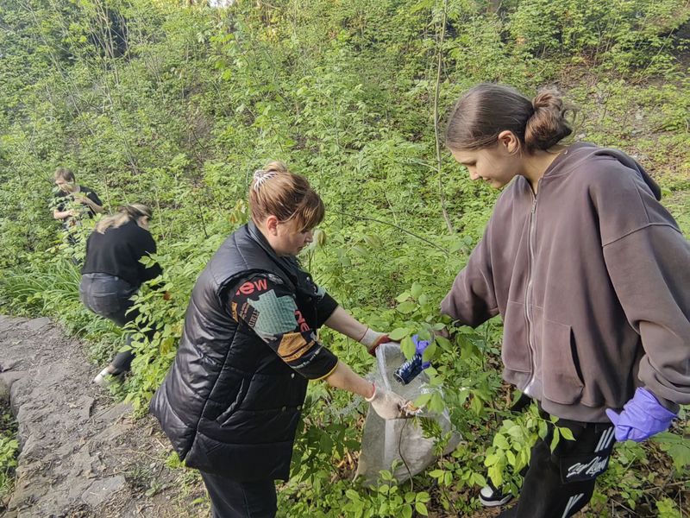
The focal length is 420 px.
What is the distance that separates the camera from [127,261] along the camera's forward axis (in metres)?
3.71

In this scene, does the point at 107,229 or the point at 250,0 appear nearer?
the point at 107,229

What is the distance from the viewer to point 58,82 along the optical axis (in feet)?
29.6

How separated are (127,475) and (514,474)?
2683mm

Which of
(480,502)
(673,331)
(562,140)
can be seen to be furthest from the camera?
(480,502)

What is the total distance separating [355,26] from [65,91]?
6.62 metres

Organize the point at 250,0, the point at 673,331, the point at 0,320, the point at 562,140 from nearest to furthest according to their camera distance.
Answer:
the point at 673,331
the point at 562,140
the point at 0,320
the point at 250,0

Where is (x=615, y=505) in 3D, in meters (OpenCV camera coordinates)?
(1.38, 1.25, 2.13)

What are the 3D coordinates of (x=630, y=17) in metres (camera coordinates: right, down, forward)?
(5.71, -4.82, 8.34)

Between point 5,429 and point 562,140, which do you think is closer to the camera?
point 562,140

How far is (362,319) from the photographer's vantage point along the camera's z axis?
2197 millimetres

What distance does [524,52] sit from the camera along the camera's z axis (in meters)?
8.16

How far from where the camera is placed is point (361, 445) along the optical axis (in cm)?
214

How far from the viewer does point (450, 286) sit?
2428 millimetres

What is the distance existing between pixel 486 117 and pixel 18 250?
876cm

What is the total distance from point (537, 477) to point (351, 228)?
6.31 feet

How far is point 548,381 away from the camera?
1456 mm

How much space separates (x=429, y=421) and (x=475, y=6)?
702cm

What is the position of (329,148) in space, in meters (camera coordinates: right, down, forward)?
(-0.15, -1.00, 3.82)

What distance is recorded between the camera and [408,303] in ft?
4.82

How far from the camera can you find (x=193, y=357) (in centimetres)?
165

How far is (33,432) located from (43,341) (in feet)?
6.47

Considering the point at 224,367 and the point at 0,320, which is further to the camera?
the point at 0,320
